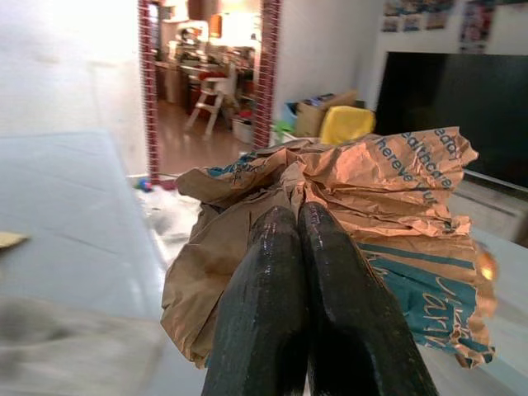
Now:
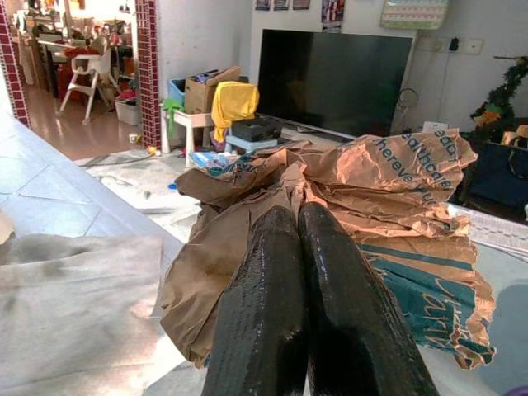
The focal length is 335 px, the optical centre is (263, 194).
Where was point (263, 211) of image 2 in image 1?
moved
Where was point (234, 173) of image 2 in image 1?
moved
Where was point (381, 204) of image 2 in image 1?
moved
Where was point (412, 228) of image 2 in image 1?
moved
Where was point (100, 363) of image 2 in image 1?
out of view
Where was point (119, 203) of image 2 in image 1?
[149, 254]
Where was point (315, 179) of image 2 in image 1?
moved
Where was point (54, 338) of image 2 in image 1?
out of view
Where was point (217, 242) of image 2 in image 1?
moved
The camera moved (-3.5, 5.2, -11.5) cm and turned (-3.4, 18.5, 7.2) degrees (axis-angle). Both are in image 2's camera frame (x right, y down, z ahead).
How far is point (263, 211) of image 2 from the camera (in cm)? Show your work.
Same point in image 1: it moved, so can't triangulate
Estimated depth ≈ 12.1 cm
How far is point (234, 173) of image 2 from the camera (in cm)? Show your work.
Same point in image 1: it moved, so can't triangulate
Estimated depth ≈ 13.4 cm
